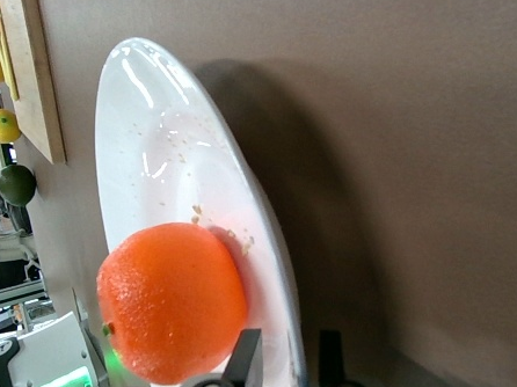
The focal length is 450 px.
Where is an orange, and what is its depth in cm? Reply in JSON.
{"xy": [169, 286], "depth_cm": 18.9}
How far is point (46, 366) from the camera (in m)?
0.673
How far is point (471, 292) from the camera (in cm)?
12.1
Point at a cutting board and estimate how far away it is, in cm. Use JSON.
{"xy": [35, 107], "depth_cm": 58.2}
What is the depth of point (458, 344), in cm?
12.9
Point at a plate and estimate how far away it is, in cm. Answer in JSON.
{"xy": [172, 165], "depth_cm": 25.0}
